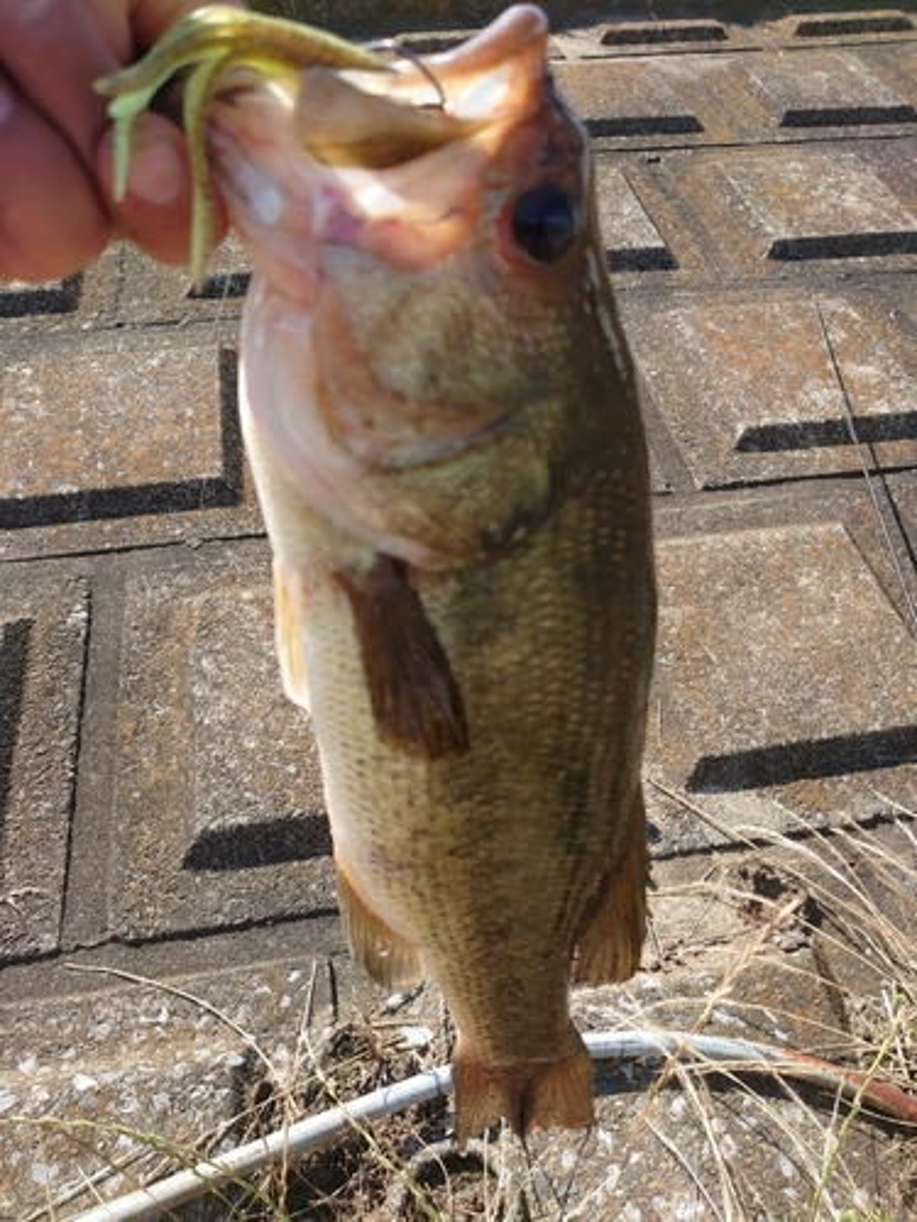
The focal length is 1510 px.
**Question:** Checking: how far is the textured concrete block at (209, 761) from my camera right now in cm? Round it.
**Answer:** 123 centimetres

